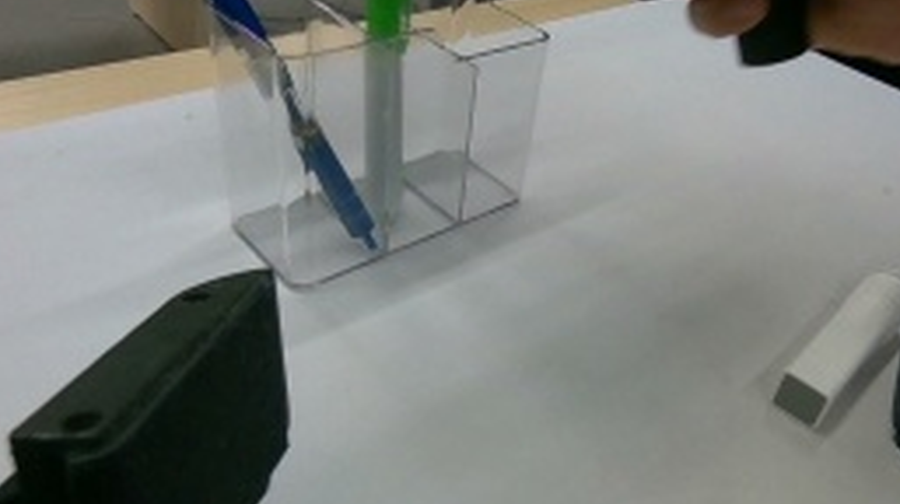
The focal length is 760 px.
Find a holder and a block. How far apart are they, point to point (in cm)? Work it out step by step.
Holder: pixel (386, 162), depth ≈ 29.9 cm
Block: pixel (838, 348), depth ≈ 29.0 cm
Offset across the image ≈ 18.9 cm
Depth offset = 29.9 - 29.0 = 0.9 cm
Straight-line distance = √(offset across the image² + depth offset²) = √(18.9² + 0.9²) = 18.9 cm
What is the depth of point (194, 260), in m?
0.310
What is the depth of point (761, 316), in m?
0.333
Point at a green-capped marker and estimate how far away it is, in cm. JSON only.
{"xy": [386, 57], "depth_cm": 27.0}
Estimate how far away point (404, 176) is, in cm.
31.0
